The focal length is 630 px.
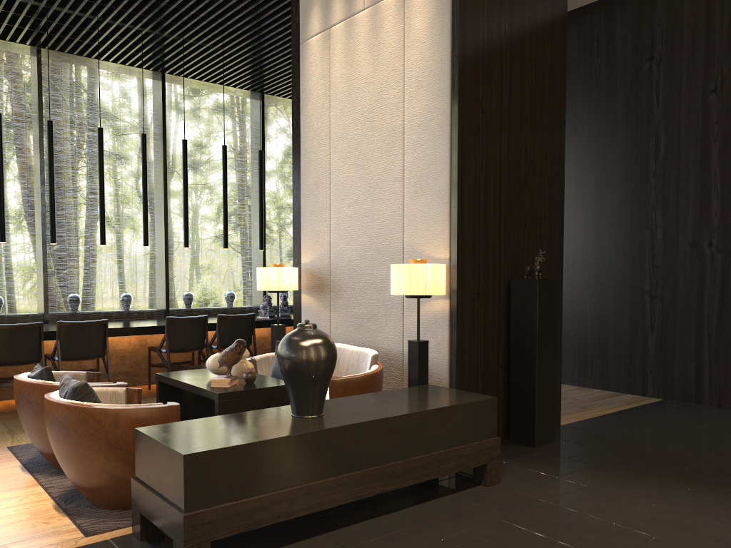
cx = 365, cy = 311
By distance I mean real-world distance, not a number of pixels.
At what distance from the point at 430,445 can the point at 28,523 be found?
209cm

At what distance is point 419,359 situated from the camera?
430 cm

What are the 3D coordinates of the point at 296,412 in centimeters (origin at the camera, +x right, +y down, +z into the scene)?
(-35, 51, 321)

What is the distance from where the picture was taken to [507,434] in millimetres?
4803

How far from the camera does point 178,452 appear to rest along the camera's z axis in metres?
2.57

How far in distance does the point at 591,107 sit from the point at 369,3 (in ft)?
9.94

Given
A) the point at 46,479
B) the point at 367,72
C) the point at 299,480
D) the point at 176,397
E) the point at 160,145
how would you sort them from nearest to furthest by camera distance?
the point at 299,480 → the point at 46,479 → the point at 176,397 → the point at 367,72 → the point at 160,145

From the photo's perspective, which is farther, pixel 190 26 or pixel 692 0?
pixel 190 26

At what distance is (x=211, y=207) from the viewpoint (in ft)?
29.4

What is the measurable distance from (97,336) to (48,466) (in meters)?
2.21

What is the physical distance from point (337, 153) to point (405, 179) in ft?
3.06

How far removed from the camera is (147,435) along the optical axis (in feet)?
9.34

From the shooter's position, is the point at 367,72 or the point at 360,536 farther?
the point at 367,72

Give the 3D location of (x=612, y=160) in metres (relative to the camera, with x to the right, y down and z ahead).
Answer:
(2.62, -1.59, 6.68)

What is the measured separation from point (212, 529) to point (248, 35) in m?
6.18

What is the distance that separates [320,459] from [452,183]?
90.7 inches

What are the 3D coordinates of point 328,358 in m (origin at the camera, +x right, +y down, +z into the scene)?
(-0.19, 0.24, 3.15)

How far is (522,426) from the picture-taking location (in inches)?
182

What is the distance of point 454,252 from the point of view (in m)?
4.40

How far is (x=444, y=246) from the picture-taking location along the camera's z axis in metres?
4.49

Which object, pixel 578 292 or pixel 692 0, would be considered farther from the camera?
pixel 578 292

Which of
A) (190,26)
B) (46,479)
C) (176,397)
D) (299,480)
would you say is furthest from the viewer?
(190,26)

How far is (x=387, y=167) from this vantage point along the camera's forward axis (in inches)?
194
